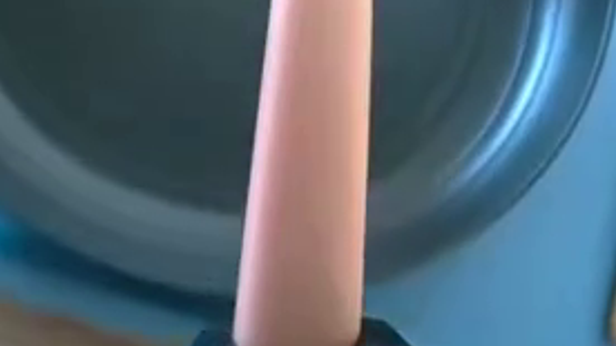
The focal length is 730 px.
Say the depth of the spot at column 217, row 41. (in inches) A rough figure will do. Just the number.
10

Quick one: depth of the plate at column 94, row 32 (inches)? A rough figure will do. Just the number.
9

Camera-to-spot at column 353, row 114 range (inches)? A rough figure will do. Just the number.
4

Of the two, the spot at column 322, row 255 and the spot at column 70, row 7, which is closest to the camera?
spot at column 322, row 255

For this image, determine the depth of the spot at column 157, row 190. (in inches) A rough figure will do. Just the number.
9

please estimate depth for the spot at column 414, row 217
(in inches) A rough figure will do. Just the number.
9

